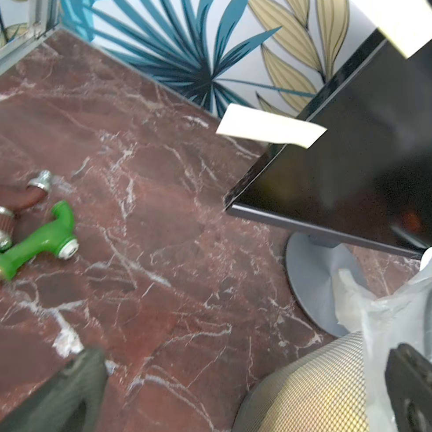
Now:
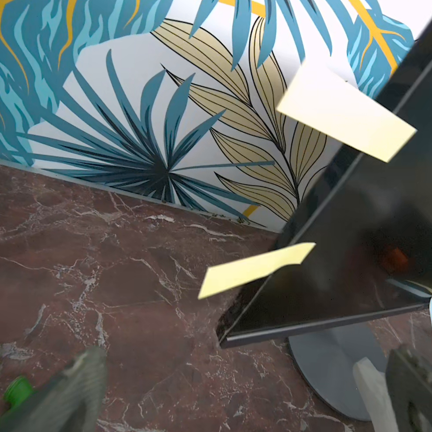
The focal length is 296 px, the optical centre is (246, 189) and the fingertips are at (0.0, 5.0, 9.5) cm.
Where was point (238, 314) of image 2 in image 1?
[246, 185]
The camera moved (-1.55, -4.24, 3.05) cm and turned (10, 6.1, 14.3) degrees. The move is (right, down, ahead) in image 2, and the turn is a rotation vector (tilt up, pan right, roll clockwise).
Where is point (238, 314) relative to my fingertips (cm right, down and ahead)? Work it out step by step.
In image 1: (246, 185)
Lens distortion: small, but non-square pixels can throw off triangulation
Depth: about 21.3 cm
Right of the camera: about -0.5 cm
Down from the camera: about 8.4 cm
Offset = (right, down, depth) - fingertips = (-0.5, 8.4, 21.3) - (0.0, 5.0, 9.5) = (-0.5, 3.4, 11.8) cm
Between the fingers? no
